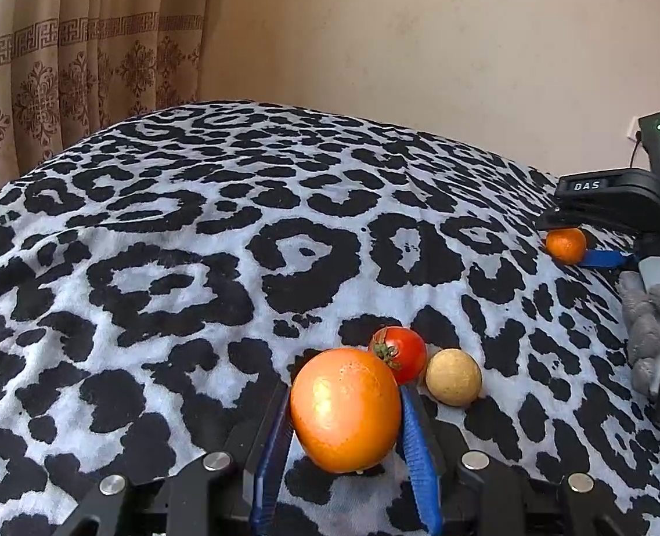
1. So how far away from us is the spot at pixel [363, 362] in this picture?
0.108 metres.
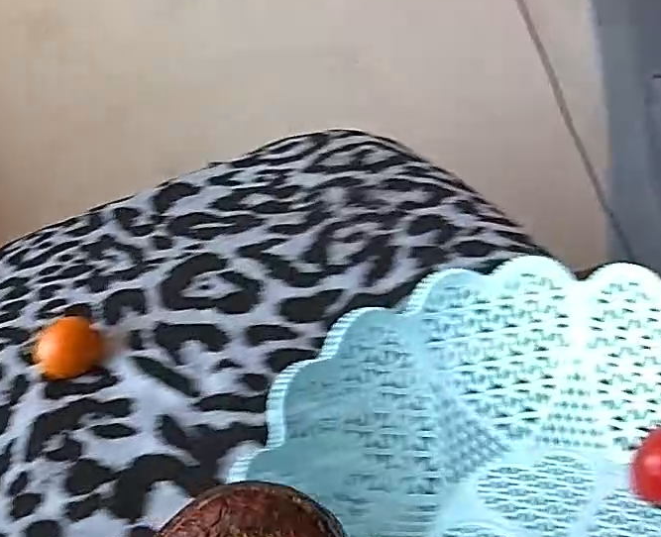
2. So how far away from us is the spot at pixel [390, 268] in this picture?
0.363 metres.
